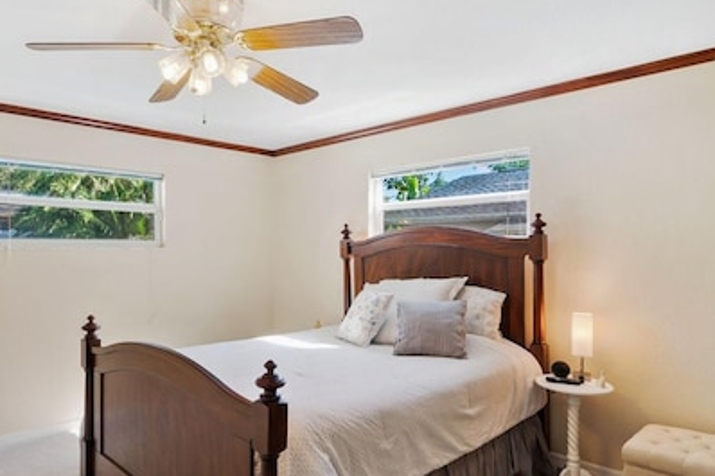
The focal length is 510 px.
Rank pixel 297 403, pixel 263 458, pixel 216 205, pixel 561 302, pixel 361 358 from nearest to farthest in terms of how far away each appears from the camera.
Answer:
pixel 263 458
pixel 297 403
pixel 361 358
pixel 561 302
pixel 216 205

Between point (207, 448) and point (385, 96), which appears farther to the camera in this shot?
point (385, 96)

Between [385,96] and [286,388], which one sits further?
[385,96]

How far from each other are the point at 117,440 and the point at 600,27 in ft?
10.2

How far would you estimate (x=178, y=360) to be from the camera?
81.6 inches

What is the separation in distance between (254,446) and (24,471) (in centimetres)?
218

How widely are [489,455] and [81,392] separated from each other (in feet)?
9.53

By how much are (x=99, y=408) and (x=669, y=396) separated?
3135mm

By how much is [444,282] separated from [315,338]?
0.95 m

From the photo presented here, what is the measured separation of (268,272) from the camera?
5.12m

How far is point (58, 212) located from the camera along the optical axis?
3610 millimetres

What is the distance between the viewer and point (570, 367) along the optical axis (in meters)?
3.34

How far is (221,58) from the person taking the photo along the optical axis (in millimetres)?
1983

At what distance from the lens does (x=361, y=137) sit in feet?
14.6

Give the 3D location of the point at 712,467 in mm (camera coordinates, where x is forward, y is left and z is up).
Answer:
(2421, -1507, -997)

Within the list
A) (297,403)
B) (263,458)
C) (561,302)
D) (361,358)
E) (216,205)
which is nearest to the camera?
(263,458)

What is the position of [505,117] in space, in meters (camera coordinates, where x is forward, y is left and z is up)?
(3.66, -0.98, 0.82)

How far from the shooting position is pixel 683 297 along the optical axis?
9.85ft

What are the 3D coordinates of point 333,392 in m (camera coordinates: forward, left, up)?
(2.18, 0.12, -0.66)

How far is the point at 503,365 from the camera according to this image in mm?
2946

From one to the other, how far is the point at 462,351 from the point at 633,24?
1.80 m

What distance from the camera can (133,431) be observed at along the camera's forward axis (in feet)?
7.78

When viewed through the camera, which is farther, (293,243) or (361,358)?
(293,243)
